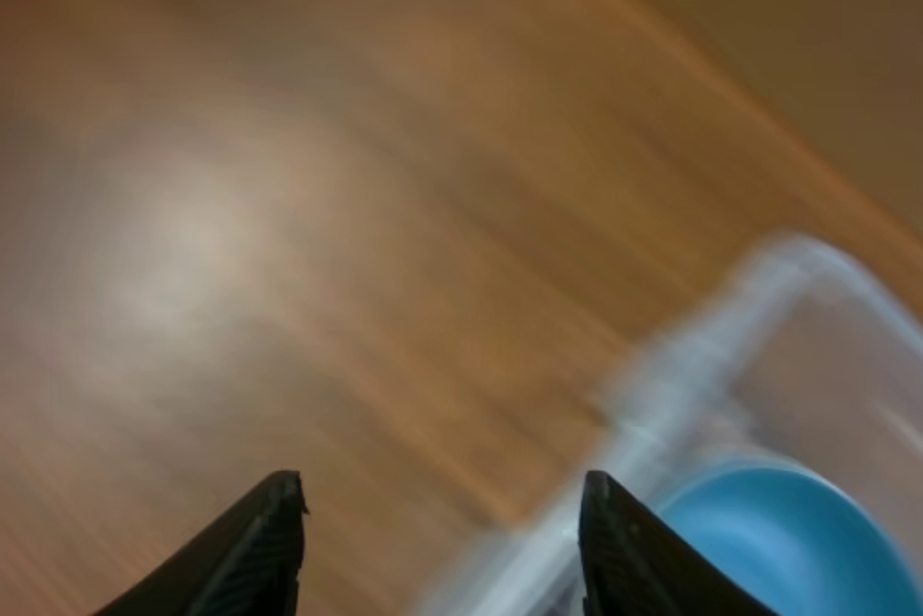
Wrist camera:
fingers to the container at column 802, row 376 forward along the gripper's axis (centimeters):
26.8
the container side relative to gripper (left/right):
right
